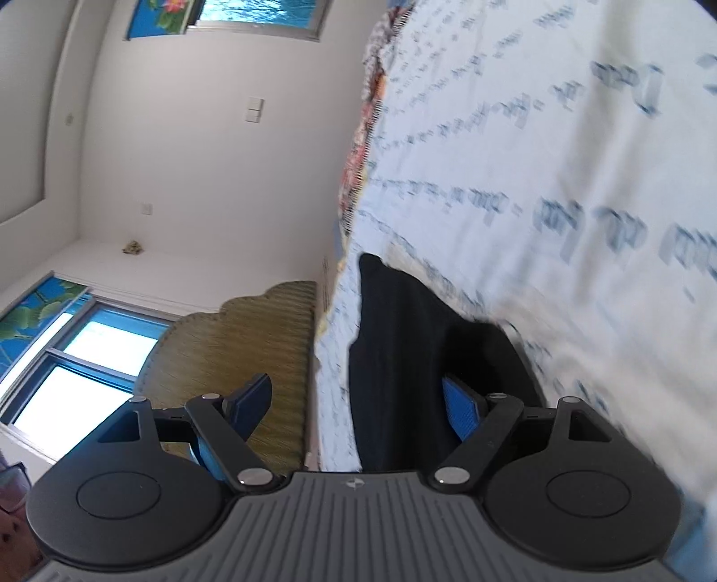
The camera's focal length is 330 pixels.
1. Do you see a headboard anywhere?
Yes.
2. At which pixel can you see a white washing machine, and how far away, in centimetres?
I can't tell, because I don't see any white washing machine.
